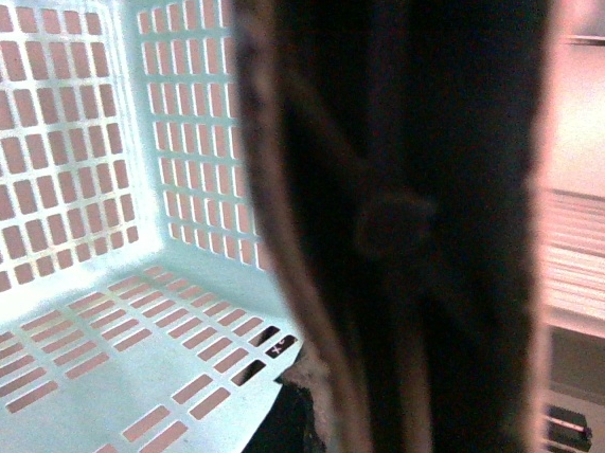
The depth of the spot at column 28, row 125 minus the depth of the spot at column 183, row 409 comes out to 0.042 metres.
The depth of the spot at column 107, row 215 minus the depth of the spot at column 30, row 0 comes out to 0.067 metres.
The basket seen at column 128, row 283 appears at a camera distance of 0.314 metres.
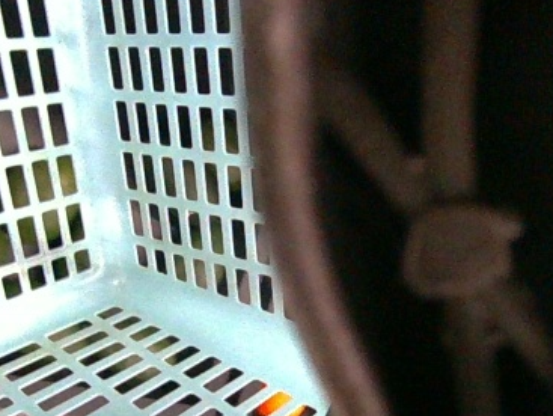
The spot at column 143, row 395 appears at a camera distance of 0.274 metres.
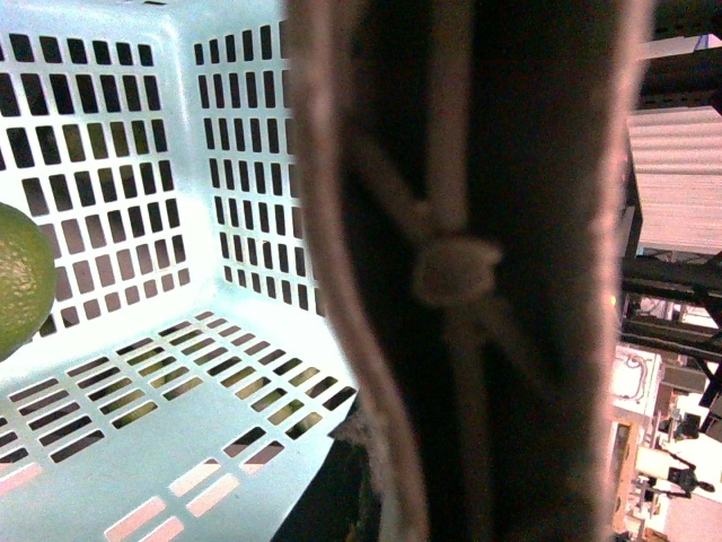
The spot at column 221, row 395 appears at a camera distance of 0.261 metres.
